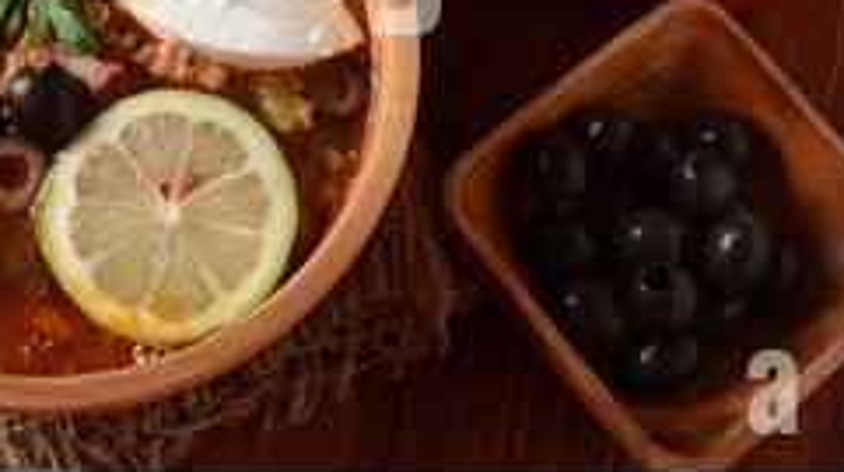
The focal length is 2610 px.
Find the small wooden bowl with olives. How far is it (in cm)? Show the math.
Position in the image: (688, 239)
Endpoints: (537, 99), (831, 372)
Size in pixels = sqrt((831 - 537)**2 + (372 - 99)**2) = 401 px
Physical size ~ 10.5 cm
Depth = focal length * physical size / size in pixels = 2610 * 10.5 / 401 = 68.3 cm
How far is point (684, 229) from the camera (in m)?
0.675
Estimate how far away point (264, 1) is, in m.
0.689
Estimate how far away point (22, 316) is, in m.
0.665
